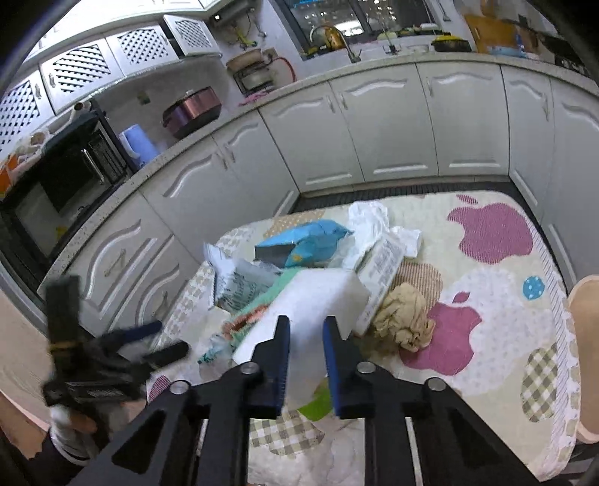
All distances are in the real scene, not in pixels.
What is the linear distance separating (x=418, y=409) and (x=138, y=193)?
0.843 meters

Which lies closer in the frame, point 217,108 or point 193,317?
point 193,317

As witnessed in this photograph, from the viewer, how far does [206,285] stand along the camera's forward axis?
0.391m

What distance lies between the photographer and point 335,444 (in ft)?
0.491

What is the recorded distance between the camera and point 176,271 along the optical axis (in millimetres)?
750

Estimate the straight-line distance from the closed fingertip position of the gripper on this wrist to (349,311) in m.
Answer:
0.031

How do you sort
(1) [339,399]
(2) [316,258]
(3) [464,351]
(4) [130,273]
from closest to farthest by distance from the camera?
(1) [339,399] → (3) [464,351] → (2) [316,258] → (4) [130,273]

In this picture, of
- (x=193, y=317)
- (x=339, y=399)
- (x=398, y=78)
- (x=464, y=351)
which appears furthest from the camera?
(x=398, y=78)

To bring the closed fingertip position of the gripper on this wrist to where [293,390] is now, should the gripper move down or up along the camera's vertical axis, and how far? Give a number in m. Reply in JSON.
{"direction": "down", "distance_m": 0.034}

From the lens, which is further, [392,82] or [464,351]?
[392,82]

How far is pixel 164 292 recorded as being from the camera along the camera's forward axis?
70.7 centimetres

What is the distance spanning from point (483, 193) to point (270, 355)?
37.2 cm

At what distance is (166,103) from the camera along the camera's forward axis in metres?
0.975

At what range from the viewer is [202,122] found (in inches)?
36.40

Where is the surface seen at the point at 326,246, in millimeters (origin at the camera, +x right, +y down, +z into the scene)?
(27, -21, 249)

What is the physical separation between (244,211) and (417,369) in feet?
3.389

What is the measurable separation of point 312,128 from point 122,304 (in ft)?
4.012

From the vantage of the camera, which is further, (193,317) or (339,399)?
(193,317)

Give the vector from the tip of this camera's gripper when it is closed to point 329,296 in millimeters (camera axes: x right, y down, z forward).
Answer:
(15, -19, 3)

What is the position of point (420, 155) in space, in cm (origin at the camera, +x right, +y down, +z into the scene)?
(64.6, -60.0, 102.8)

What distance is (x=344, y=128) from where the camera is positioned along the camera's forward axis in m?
1.072

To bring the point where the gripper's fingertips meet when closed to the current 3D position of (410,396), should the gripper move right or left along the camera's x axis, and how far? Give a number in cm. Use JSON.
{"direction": "right", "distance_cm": 3.6}

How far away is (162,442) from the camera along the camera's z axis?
41 millimetres

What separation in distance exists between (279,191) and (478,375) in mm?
1336

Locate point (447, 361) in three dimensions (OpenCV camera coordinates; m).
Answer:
(0.126, 0.083, 0.159)

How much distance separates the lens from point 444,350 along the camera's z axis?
0.168m

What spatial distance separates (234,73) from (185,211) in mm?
1299
